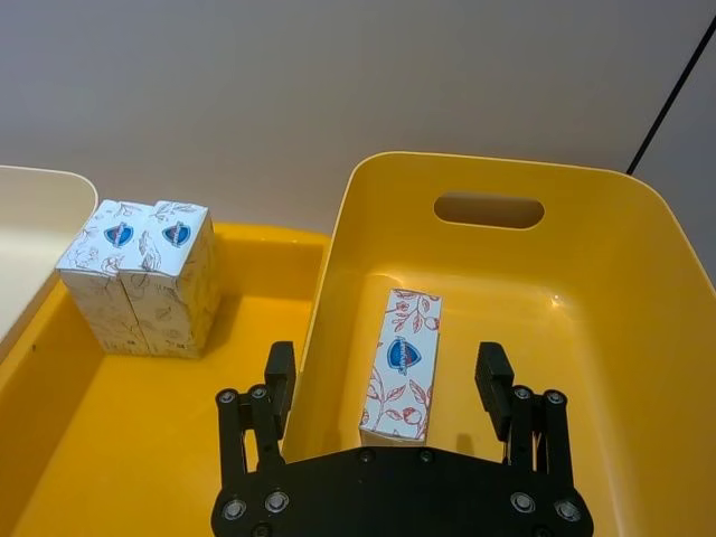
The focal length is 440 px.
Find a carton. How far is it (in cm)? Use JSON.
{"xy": [405, 336], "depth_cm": 26.9}
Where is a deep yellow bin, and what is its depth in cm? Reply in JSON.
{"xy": [627, 336], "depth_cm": 29.3}
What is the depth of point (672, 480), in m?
0.23
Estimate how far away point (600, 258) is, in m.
0.33
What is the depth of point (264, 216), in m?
0.39
